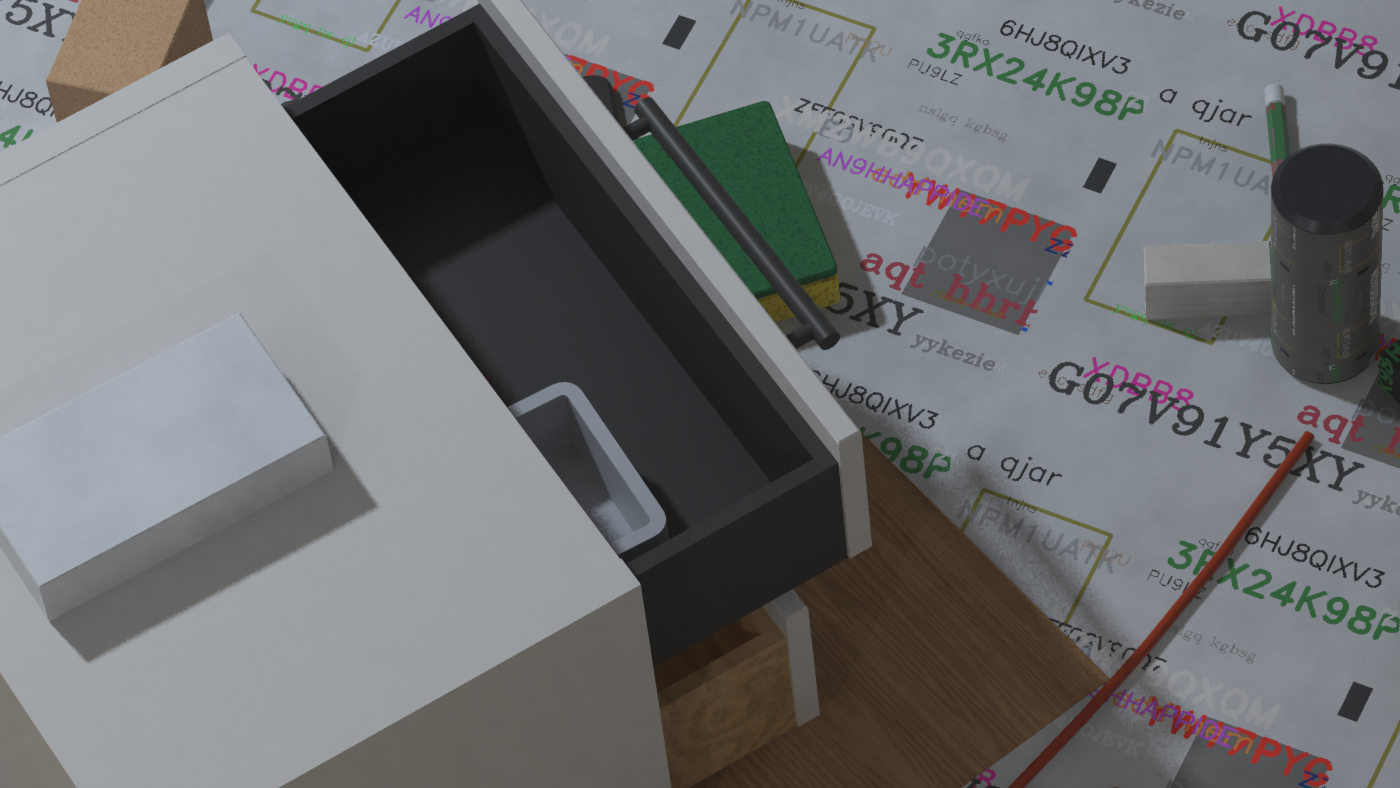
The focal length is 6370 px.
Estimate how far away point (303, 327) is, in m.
2.874
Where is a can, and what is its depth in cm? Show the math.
Location: (1326, 263)
Edges: (1271, 263), (1381, 263)
Size in the image = 1381 − 1271 = 110 px
True size ≈ 5.2 cm
Distance from the camera = focal length × true size / size in the image = 6370 × 5.2 / 110 = 301.1 cm
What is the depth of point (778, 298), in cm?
314.1
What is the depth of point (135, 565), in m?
2.799
